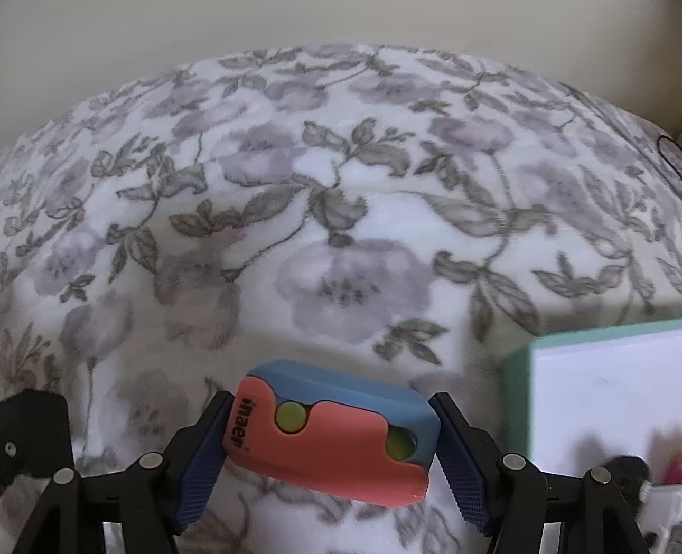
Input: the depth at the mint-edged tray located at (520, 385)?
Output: approximately 11.2 cm
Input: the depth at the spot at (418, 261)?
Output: approximately 16.5 cm
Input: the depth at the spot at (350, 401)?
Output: approximately 9.9 cm
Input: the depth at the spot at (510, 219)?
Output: approximately 17.5 cm
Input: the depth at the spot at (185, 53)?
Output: approximately 30.1 cm
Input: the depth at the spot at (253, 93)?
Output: approximately 25.0 cm
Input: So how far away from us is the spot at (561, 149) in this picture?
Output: approximately 21.1 cm
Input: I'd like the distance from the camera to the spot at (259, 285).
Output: approximately 16.2 cm
